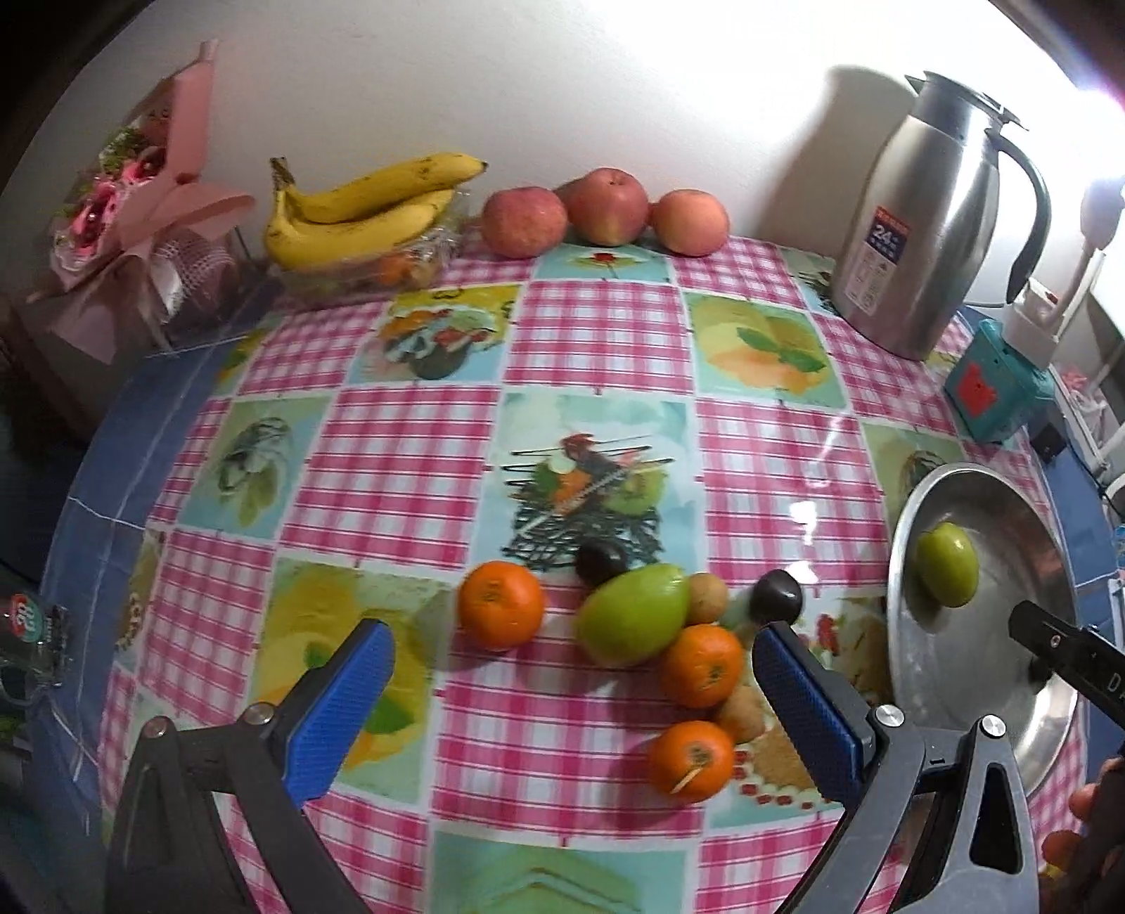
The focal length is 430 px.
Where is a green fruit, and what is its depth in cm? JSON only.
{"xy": [634, 614], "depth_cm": 16.4}
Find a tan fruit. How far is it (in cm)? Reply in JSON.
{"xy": [740, 715], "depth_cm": 15.8}
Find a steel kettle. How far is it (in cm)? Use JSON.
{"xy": [880, 297], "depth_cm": 27.1}
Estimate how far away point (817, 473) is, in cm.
23.7
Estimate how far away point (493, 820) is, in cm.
15.2
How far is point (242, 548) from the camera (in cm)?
22.0
